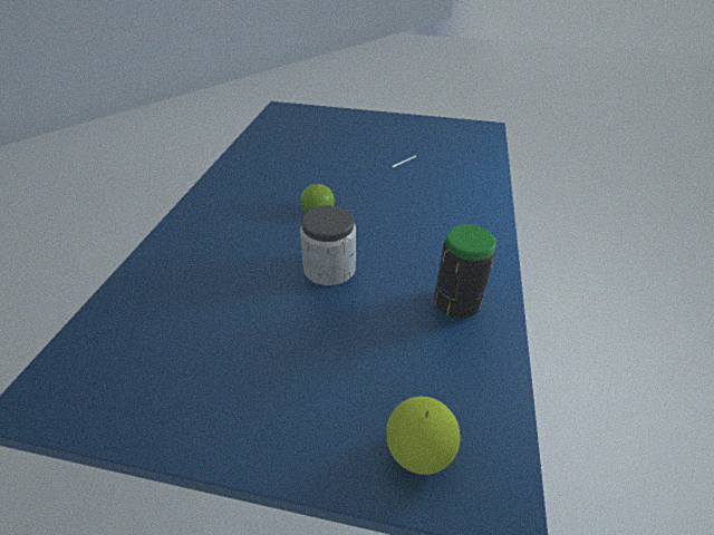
As seen in the photo, which lies farther from the camera: the spot at [499, 139] or the spot at [493, 397]?
The spot at [499, 139]
What depth would a depth sensor at the camera report for the jar located at [464, 270]? No need to be exact.
619 millimeters
How far does the camera sit from the spot at [454, 259]? No need to be exact.
619 millimeters
Which is at a greater distance from the camera, the spot at [460, 247] or the spot at [466, 140]?
The spot at [466, 140]
Could you tell me how far apart the spot at [454, 259] and the jar located at [464, 270] really are? No need to be exact.
21 millimeters
